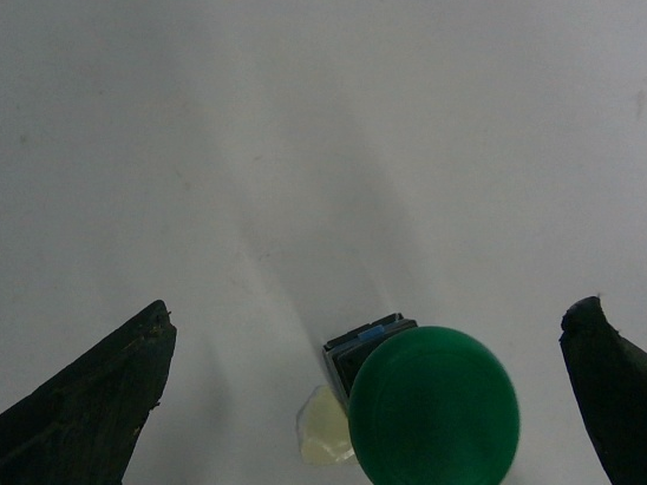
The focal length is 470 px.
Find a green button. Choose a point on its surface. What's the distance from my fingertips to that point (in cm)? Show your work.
Where the fingertips would meet: at (366, 317), depth ~ 10.1 cm
Green button: at (433, 407), depth ~ 9.7 cm
Ahead = object depth - fingertip depth = 9.7 - 10.1 = -0.4 cm
Right of the fingertips ~ 1.3 cm
Down from the fingertips ~ 1.8 cm
Straight-line distance = sqrt(ahead**2 + right**2 + down**2) = sqrt((-0.4)**2 + 1.3**2 + 1.8**2) = 2.3 cm
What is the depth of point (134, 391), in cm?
8.5
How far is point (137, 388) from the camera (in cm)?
8.6
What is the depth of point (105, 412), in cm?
7.7
